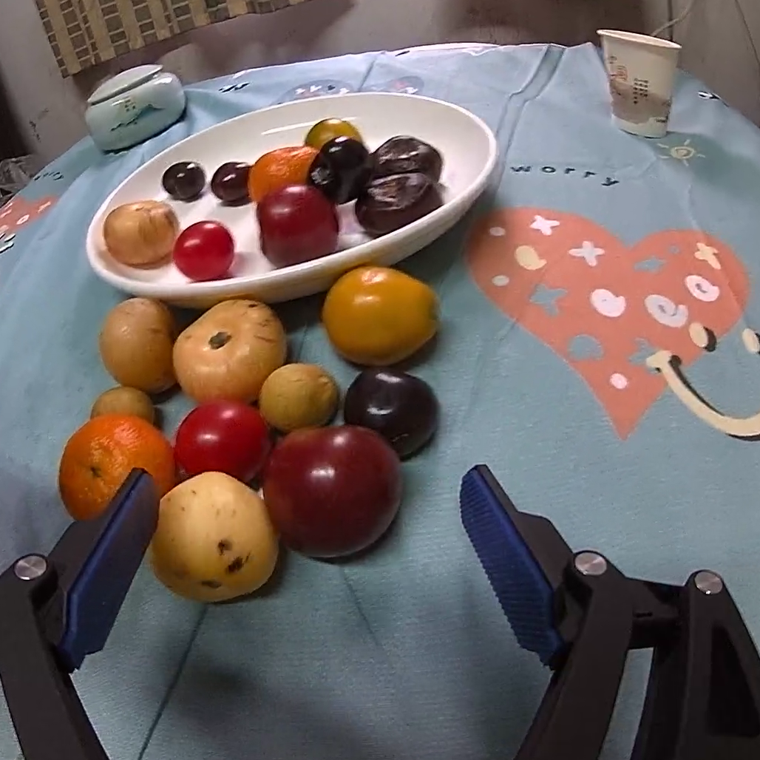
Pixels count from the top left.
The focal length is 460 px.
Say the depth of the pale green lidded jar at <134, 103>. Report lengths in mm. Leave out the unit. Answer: 464
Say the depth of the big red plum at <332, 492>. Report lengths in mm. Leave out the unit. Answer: 113
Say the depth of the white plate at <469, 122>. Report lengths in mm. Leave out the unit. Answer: 253
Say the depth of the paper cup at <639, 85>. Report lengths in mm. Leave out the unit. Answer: 240
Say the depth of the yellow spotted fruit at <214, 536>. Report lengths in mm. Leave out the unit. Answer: 112
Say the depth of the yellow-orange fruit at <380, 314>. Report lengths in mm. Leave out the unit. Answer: 159
